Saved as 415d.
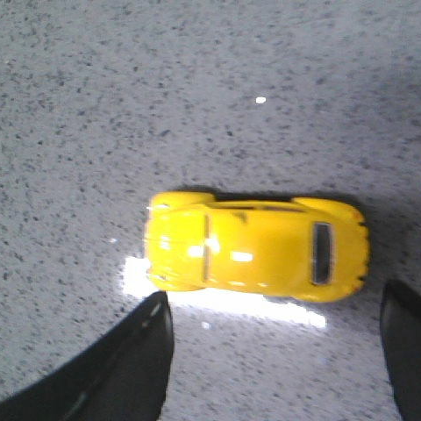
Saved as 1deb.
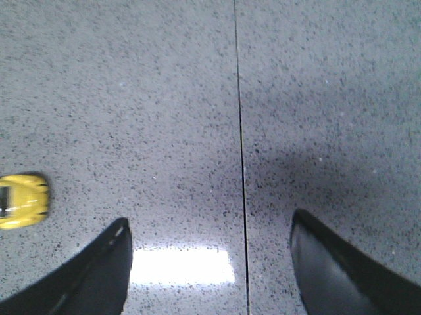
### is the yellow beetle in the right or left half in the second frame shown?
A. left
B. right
A.

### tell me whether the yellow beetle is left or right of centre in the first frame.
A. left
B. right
B.

